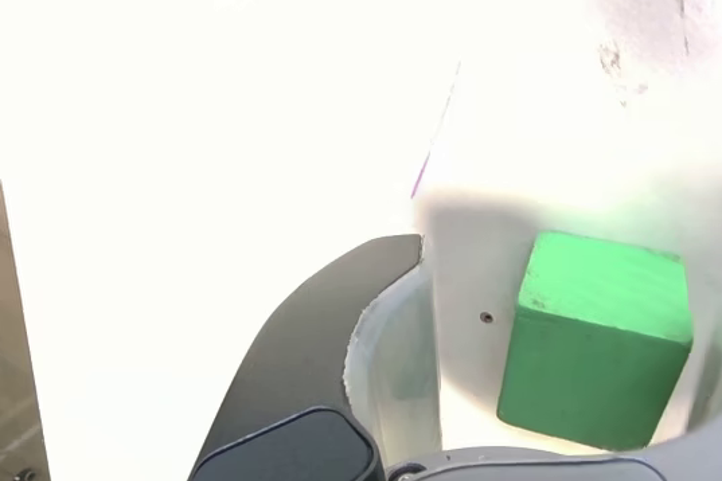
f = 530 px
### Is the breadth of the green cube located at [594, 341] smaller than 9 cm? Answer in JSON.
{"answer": true}

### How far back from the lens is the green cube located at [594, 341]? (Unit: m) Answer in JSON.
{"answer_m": 0.124}

